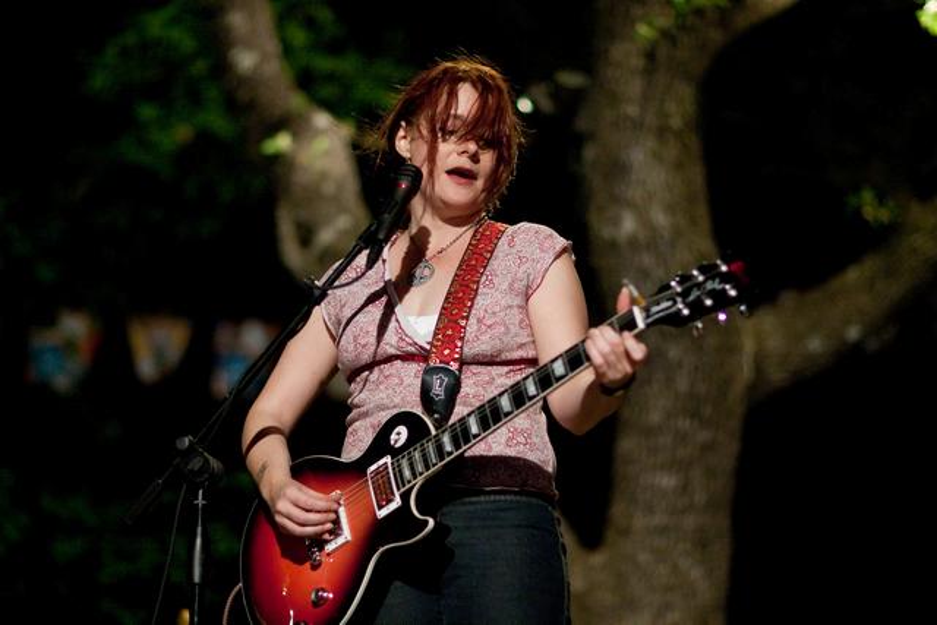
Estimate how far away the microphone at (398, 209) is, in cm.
625.8
